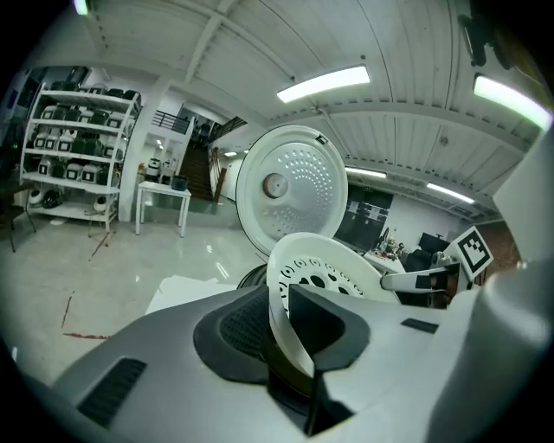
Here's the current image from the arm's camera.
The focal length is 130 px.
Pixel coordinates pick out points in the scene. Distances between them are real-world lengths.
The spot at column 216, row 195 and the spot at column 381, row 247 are 4.76 m apart.
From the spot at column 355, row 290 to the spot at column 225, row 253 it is 2.09 m.
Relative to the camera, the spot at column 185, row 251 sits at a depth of 1.61 m.
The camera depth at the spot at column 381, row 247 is 2.13 m.
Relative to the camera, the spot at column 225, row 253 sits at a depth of 1.98 m.
